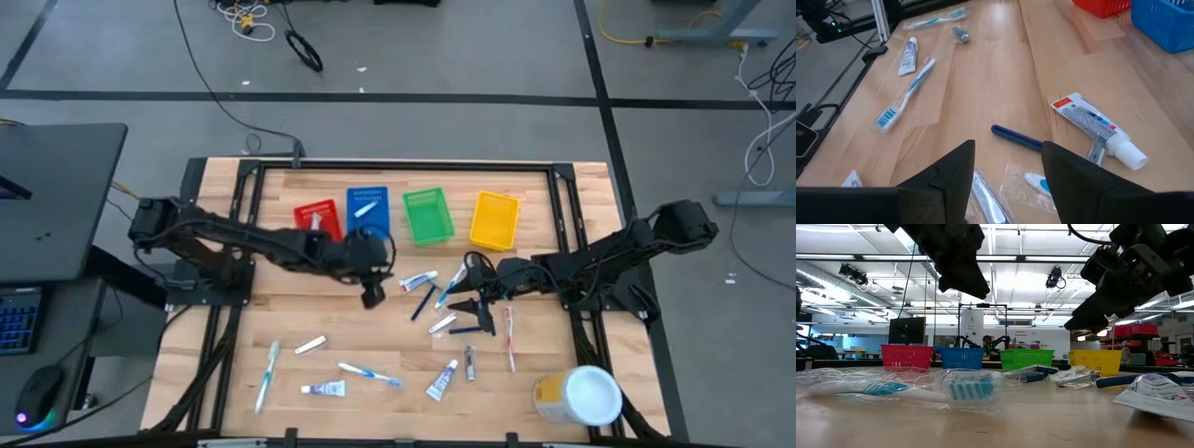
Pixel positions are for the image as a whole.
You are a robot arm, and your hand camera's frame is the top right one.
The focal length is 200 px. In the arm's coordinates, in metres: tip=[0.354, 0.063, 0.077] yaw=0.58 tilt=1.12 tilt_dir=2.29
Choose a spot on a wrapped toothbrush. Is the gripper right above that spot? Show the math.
Wrapped toothbrush: pixel (1037, 181)
Spot straight below the gripper: (1033, 204)
Gap right in the image ~ 0.007 m
Gap up in the image ~ 0.018 m
Image right, in the arm's axes = (cos(yaw), sin(yaw)) = (cos(0.58), sin(0.58)) = (0.836, 0.548)
Image up, in the arm's axes = (-sin(yaw), cos(yaw)) = (-0.548, 0.836)
Move = gap right * image right + gap up * image up = 0.007 * (0.836, 0.548) + 0.018 * (-0.548, 0.836) = (-0.004, 0.019) m
Target = tip + move = (0.354, 0.063) + (-0.004, 0.019) = (0.350, 0.082) m
Distance to move = sqrt((-0.004)**2 + 0.019**2) = 0.019 m
Lined up (within 0.02 m)? 0.019 < 0.02, so yes
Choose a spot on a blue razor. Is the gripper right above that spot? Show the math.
Blue razor: pixel (1017, 138)
Spot straight below the gripper: (1033, 204)
Gap right in the image ~ -0.006 m
Gap up in the image ~ 0.065 m
Image right, in the arm's axes = (cos(yaw), sin(yaw)) = (cos(0.58), sin(0.58)) = (0.836, 0.548)
Image up, in the arm's axes = (-sin(yaw), cos(yaw)) = (-0.548, 0.836)
Move = gap right * image right + gap up * image up = -0.006 * (0.836, 0.548) + 0.065 * (-0.548, 0.836) = (-0.041, 0.051) m
Target = tip + move = (0.354, 0.063) + (-0.041, 0.051) = (0.313, 0.114) m
Distance to move = sqrt((-0.041)**2 + 0.051**2) = 0.065 m
Lined up (within 0.02 m)? 0.065 >= 0.02, so no
